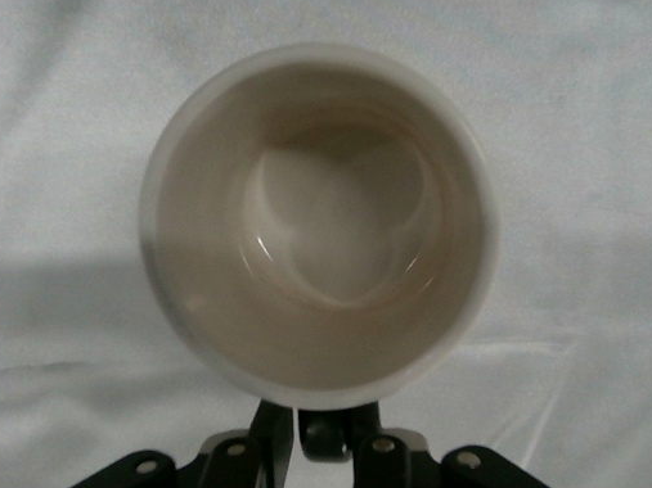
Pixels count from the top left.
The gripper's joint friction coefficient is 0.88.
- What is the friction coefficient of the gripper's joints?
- The gripper's joint friction coefficient is 0.88.
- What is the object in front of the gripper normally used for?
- Holding drinks
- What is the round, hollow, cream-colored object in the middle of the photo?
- It is a cup or mug seen from above.
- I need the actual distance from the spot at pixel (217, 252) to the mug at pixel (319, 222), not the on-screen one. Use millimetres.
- 45 millimeters or so.
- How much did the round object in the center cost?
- Can't tell from the photo
